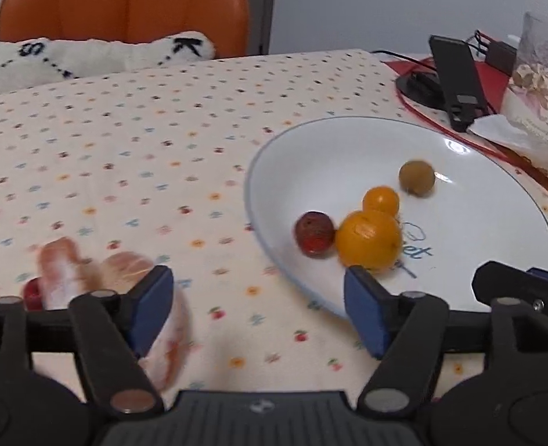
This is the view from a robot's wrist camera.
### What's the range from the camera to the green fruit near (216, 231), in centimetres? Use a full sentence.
This image doesn't seem to have a green fruit in it.

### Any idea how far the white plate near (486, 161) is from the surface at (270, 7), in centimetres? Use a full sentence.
Between the white plate near (486, 161) and the surface at (270, 7), the distance is 166 cm.

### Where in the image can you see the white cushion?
(79, 63)

